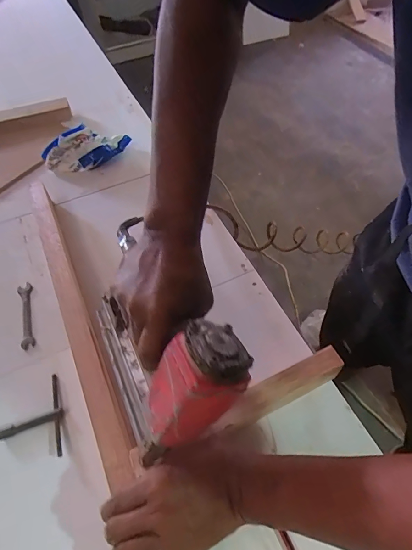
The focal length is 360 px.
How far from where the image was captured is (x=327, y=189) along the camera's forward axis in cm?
182.4

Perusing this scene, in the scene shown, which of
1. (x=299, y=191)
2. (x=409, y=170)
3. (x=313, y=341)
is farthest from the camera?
(x=299, y=191)

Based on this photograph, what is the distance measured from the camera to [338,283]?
2.277 ft

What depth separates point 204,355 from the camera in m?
0.27

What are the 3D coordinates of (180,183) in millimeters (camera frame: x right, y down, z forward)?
(-25, -89, 349)

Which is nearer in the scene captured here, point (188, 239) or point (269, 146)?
point (188, 239)

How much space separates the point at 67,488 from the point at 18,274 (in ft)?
1.21

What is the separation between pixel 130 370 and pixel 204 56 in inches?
12.95

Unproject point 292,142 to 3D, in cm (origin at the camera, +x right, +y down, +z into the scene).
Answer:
(48.1, -73.5, 198.9)

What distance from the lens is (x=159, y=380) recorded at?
1.013 ft

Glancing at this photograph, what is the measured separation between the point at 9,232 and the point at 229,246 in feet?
1.32

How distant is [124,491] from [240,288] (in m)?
0.31

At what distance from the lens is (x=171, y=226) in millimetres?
344

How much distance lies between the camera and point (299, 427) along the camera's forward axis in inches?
17.01

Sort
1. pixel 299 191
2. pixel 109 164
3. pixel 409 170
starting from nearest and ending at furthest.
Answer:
1. pixel 409 170
2. pixel 109 164
3. pixel 299 191

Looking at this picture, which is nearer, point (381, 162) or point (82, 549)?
point (82, 549)

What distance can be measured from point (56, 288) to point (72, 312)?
0.201 ft

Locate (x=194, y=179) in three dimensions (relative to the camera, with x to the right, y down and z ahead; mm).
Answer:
(-12, -94, 352)

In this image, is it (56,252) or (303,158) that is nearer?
(56,252)

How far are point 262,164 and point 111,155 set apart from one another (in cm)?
132.7

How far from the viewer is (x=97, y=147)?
28.79 inches

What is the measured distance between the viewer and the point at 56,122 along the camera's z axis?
2.849ft

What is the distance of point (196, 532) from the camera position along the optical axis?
0.31 metres
